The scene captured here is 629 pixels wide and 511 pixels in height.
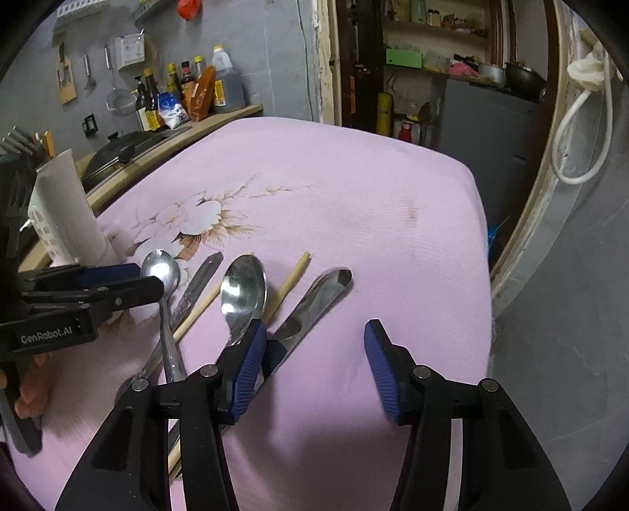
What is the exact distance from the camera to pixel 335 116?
2.131 ft

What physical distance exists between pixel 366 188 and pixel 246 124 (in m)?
0.333

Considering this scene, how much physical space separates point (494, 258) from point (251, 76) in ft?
3.753

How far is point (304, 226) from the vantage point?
0.643 ft

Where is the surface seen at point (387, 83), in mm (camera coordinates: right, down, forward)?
(558, -1335, 1373)

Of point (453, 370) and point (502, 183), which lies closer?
point (453, 370)

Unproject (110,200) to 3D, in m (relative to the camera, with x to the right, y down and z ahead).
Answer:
(-0.408, -0.126, 0.349)

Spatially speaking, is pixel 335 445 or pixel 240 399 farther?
pixel 335 445

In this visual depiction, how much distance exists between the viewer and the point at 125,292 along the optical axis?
110 millimetres

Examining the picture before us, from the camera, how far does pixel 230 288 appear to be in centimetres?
13.3

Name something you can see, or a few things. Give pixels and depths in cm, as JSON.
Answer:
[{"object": "embossed handle", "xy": [197, 287], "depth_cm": 16.2}, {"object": "flat steel utensil", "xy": [315, 299], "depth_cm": 13.9}, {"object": "spoon", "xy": [244, 287], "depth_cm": 13.0}]

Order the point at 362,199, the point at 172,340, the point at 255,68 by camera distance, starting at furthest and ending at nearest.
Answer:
the point at 255,68 > the point at 362,199 > the point at 172,340

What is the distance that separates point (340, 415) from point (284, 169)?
254mm

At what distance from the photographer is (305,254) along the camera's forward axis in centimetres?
16.9

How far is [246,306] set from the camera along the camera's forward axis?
12.8 cm

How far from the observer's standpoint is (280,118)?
418 mm

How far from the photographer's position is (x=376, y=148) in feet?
0.976

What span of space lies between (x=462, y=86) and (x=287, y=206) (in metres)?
0.939
